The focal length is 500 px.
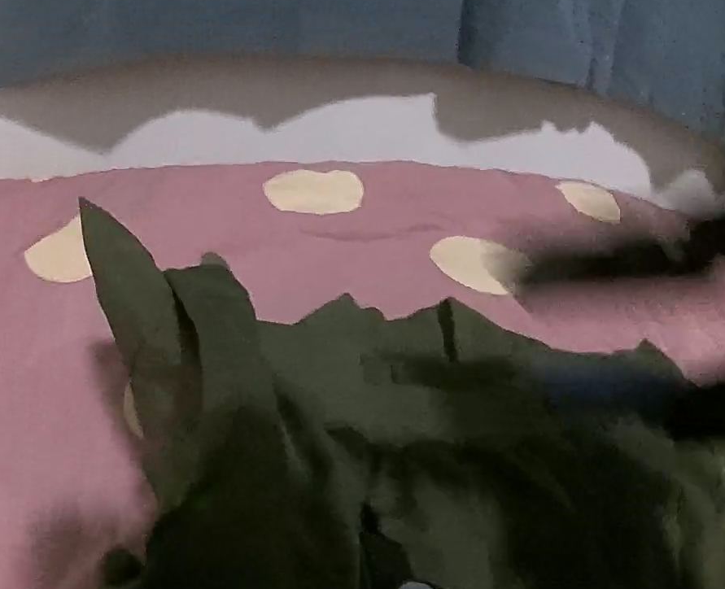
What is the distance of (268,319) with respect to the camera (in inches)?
14.57

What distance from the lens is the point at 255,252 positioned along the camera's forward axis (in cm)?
44.3

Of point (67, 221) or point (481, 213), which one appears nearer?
point (67, 221)

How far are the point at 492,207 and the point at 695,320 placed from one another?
0.872ft

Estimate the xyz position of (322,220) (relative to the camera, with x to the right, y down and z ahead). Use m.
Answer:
(-0.038, -0.074, 0.499)

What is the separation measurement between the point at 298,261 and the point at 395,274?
0.085 m

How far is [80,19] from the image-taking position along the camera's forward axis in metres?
0.507

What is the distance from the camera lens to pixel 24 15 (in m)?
0.498

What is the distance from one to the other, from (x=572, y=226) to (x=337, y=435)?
0.445 metres

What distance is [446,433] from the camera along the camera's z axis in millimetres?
265

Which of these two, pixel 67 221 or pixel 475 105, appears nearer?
pixel 67 221

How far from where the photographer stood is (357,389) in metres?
0.293

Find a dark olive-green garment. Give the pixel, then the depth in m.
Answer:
(489,482), 0.236 m

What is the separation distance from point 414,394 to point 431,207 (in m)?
0.299

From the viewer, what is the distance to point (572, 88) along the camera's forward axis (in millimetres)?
773

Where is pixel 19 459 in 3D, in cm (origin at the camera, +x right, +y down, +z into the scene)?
(-20.0, 9.1, 23.3)

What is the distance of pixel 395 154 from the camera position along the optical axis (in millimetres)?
810

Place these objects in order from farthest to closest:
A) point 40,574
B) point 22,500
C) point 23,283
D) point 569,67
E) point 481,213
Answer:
point 569,67
point 481,213
point 23,283
point 22,500
point 40,574
